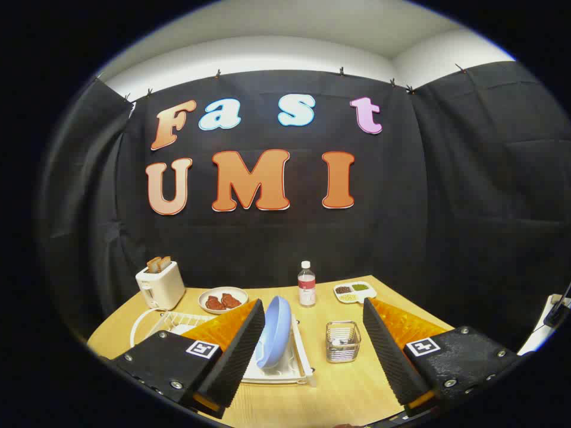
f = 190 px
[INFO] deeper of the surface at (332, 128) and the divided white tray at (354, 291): surface at (332, 128)
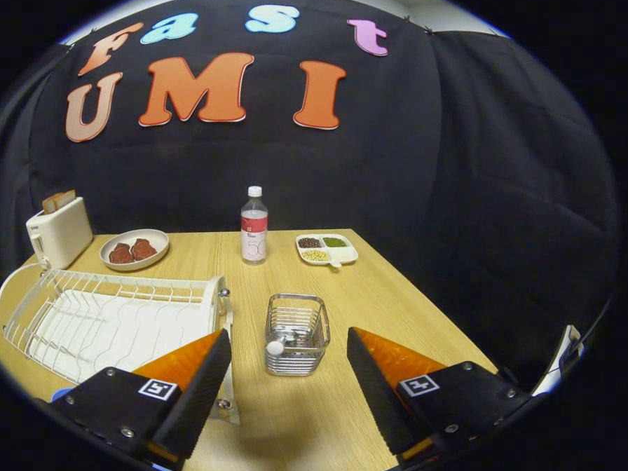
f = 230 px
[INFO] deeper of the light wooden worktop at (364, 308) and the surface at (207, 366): light wooden worktop at (364, 308)
